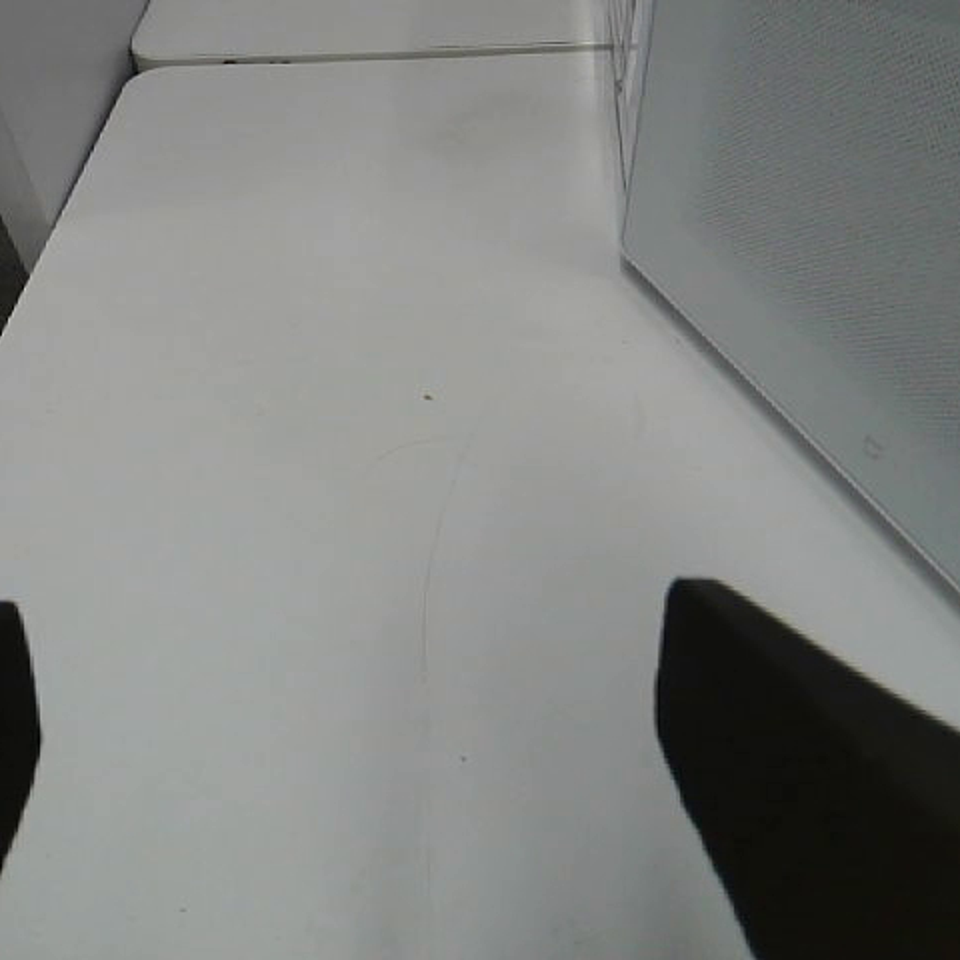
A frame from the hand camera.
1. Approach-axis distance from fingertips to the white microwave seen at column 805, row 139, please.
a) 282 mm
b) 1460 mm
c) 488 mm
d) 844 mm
a)
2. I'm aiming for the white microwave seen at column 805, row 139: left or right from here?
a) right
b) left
a)
